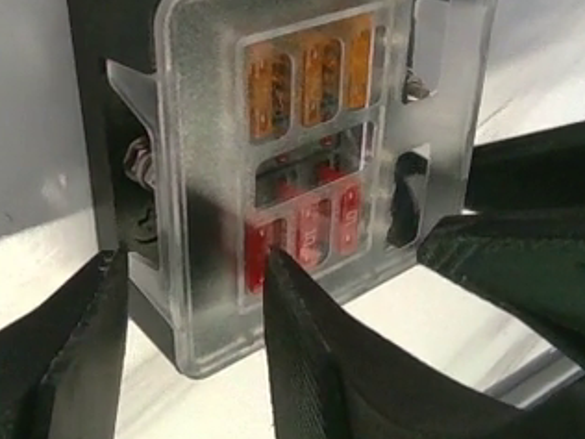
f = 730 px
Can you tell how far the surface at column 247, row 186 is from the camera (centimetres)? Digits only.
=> 14.1
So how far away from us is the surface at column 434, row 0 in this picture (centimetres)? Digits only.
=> 15.4
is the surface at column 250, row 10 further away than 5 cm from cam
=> Yes
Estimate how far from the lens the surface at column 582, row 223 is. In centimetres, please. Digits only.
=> 16.6
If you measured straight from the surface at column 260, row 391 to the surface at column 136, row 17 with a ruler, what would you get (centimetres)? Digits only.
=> 14.7
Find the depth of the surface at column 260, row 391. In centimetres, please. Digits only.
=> 23.3
